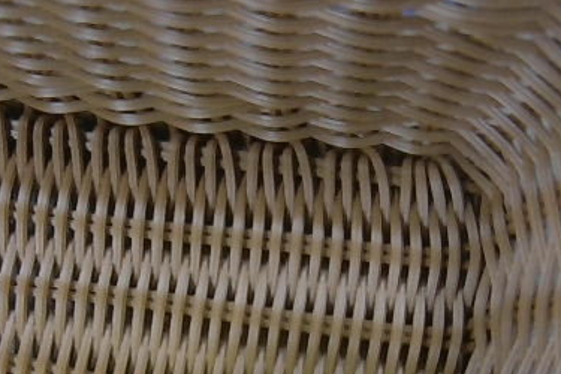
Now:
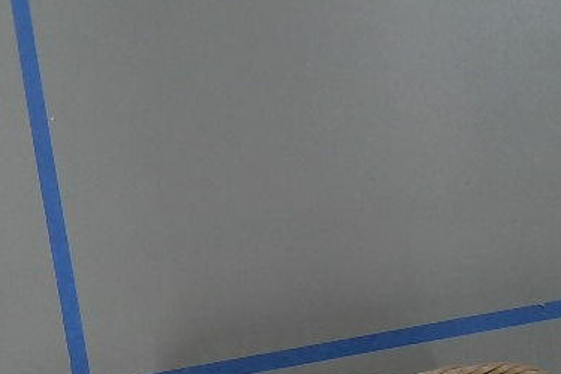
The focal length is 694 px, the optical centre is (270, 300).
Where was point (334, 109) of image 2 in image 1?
out of view
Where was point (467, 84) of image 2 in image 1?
out of view
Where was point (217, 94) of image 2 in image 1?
out of view
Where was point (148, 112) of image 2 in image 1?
out of view
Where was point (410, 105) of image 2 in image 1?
out of view
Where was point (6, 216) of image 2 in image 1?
out of view
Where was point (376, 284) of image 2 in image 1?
out of view
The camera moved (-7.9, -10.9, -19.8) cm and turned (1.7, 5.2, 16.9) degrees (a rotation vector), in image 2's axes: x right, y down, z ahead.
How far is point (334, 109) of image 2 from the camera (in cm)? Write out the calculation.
In image 1: out of view, so can't triangulate
Estimated depth: about 40.9 cm
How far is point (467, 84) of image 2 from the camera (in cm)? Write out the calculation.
In image 1: out of view, so can't triangulate
Estimated depth: about 41.3 cm
